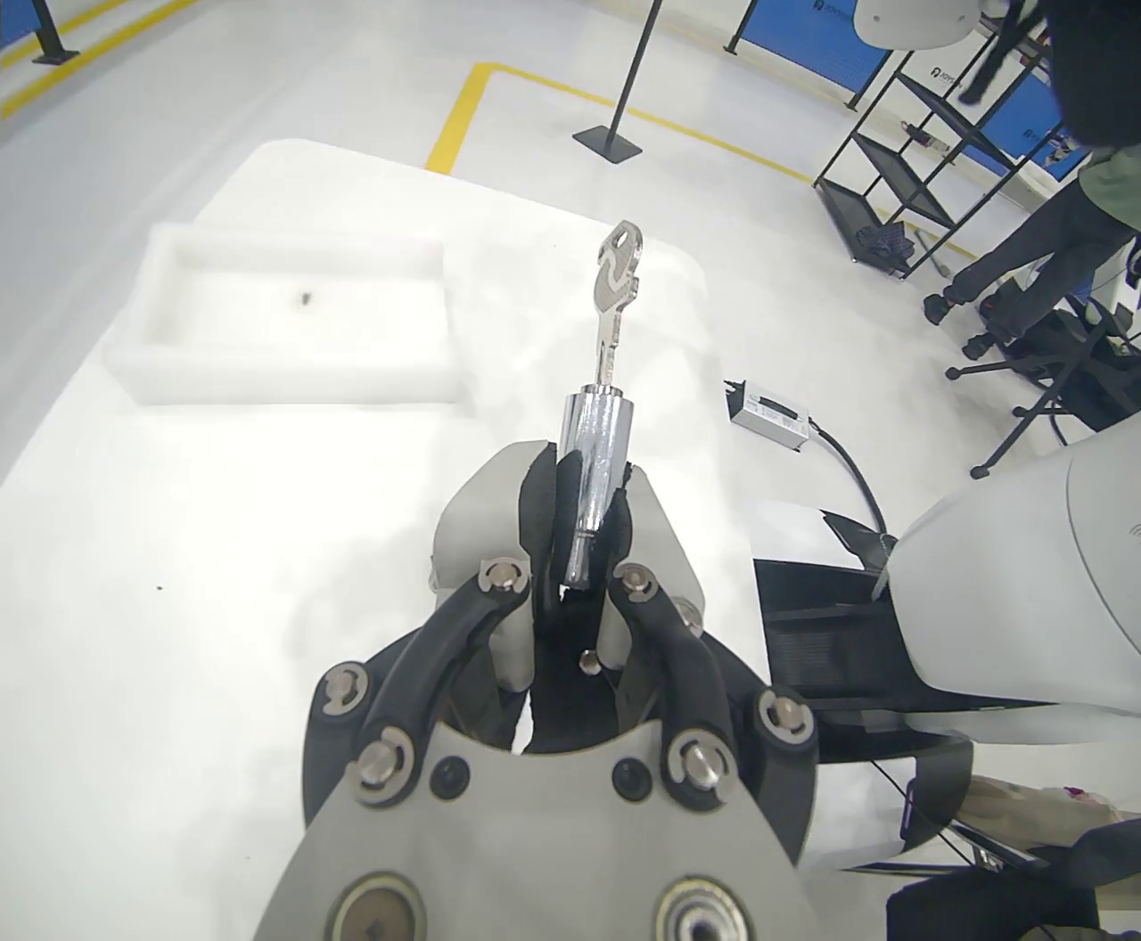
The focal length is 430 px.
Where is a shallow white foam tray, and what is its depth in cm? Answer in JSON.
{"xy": [232, 315], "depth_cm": 35.7}
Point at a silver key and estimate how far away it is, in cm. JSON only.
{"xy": [616, 285], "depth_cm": 11.7}
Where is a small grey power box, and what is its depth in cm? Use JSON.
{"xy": [754, 406], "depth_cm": 135.0}
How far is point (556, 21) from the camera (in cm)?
286.7
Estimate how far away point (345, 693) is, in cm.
6.9
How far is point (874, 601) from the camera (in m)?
0.697
